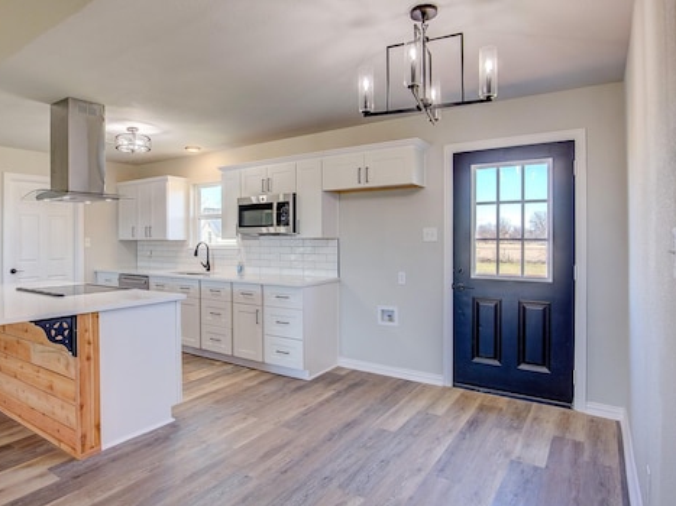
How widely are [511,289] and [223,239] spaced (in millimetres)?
3170

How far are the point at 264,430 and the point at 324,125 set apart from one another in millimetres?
2738

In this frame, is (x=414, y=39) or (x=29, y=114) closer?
(x=414, y=39)

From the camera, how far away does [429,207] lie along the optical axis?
4045mm

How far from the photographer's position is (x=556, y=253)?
356 cm

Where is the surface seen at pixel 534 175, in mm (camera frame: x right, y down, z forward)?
(1479, -590, 3637)

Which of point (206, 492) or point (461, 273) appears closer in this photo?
point (206, 492)

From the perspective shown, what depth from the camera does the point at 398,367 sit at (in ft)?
13.9

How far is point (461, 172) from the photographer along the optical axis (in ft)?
12.8

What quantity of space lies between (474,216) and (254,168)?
224cm

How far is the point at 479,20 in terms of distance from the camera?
2402 mm

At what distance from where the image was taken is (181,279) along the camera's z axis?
15.8 ft

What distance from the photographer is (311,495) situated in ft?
7.76

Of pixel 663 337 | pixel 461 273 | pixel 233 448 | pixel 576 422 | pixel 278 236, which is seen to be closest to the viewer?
pixel 663 337

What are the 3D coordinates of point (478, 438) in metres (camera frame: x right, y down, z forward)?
(0.87, 1.17, 3.05)

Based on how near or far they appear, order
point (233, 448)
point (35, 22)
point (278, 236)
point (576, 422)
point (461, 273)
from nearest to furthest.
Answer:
point (35, 22), point (233, 448), point (576, 422), point (461, 273), point (278, 236)

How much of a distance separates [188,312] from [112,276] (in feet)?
4.94

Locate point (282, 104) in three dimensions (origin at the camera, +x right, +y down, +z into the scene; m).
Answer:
(-0.45, -1.20, 3.70)

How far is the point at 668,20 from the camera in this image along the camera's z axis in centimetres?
138

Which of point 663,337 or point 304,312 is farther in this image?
point 304,312

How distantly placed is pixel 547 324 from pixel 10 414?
12.9 feet

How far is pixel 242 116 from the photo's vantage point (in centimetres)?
400

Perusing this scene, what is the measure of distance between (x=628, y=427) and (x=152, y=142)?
477 centimetres
